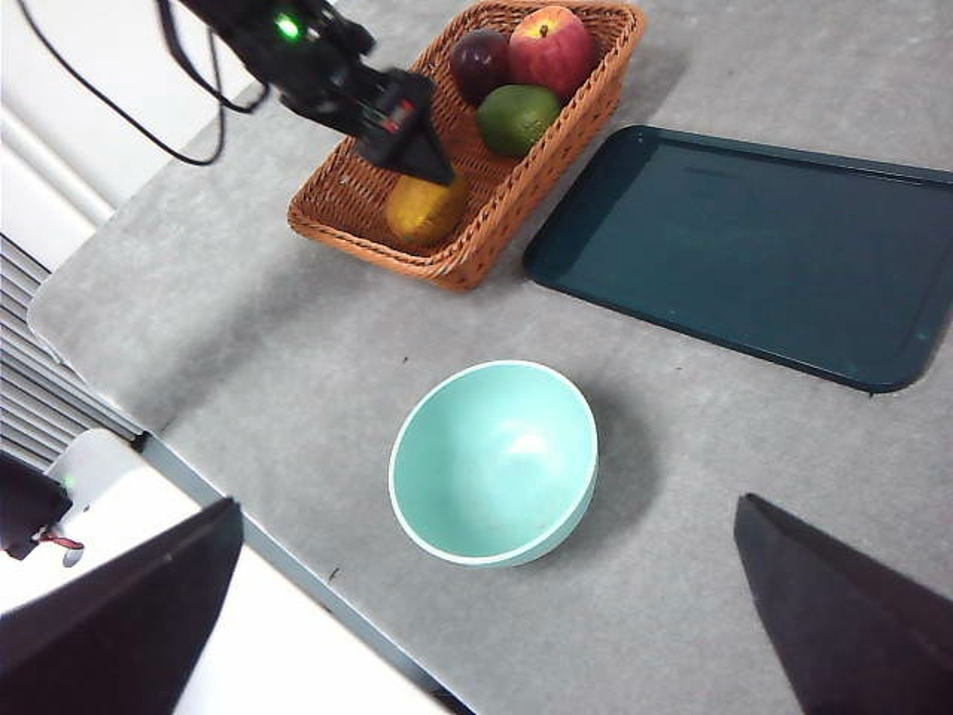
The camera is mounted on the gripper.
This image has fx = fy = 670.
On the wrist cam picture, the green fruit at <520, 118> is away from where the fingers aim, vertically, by 0.055 m up.
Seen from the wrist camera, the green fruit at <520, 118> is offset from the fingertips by 0.024 m right.
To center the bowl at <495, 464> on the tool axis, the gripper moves 0.004 m right and 0.141 m down.
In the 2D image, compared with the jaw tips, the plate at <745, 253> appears higher.
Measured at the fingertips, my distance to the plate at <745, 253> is 0.371 m.
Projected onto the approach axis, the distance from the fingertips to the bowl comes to 0.259 m.
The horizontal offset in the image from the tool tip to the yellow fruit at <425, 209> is 0.048 m left.
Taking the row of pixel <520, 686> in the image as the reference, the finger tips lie above it.
